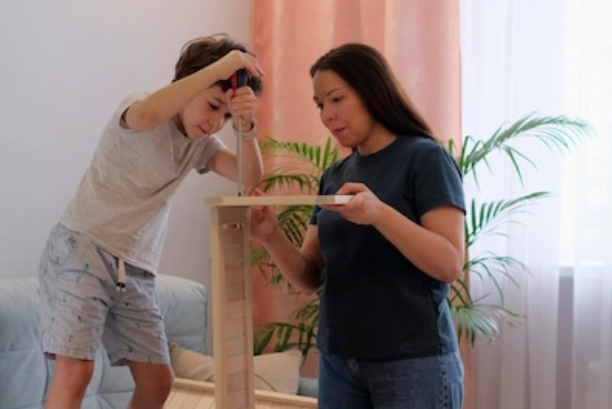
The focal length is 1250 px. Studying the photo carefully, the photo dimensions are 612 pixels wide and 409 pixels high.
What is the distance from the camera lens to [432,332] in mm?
2212

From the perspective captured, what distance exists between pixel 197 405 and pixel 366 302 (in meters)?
1.21

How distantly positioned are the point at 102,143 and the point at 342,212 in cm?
70

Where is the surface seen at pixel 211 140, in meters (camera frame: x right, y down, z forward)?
(-0.20, -0.14, 2.65)

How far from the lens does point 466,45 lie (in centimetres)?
399

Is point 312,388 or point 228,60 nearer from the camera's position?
point 228,60

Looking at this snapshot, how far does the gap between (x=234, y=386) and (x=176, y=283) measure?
1.47m

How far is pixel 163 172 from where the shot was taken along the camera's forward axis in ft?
8.41

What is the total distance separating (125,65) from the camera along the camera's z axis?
3873mm

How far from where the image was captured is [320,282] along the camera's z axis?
2456mm

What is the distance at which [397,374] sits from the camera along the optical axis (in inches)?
86.5

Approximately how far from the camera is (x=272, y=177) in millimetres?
3963

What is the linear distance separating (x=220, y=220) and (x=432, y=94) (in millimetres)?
1877

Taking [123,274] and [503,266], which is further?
[503,266]

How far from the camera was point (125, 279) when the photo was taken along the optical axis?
2.60 m

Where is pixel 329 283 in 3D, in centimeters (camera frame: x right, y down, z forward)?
(4, 15, 231)

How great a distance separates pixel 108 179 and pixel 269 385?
1.10 metres

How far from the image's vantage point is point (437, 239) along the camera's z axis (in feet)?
7.09

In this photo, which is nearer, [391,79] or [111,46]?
[391,79]

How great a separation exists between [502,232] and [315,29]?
96 cm

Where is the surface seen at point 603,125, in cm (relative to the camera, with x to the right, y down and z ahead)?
(88, -23, 371)
